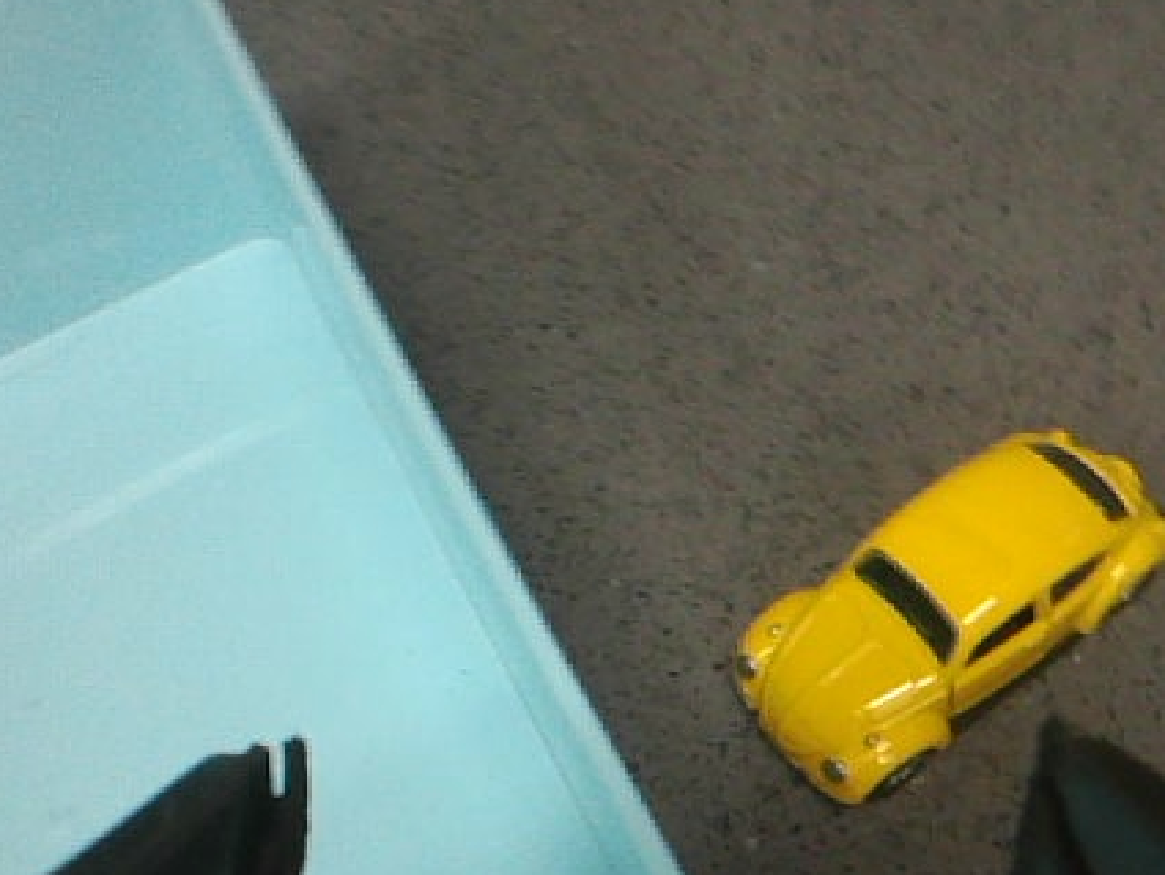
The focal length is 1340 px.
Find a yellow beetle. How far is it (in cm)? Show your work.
Pixel: (1034, 538)
Edges: (776, 741), (1127, 461)
Size in pixels = sqrt((1127 - 776)^2 + (741 - 461)^2) = 449 px
Actual size: about 10.6 cm
Distance = focal length * actual size / size in pixels = 1340 * 10.6 / 449 = 31.6 cm
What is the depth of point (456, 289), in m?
0.398
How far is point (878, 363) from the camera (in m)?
0.365
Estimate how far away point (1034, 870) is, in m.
0.107
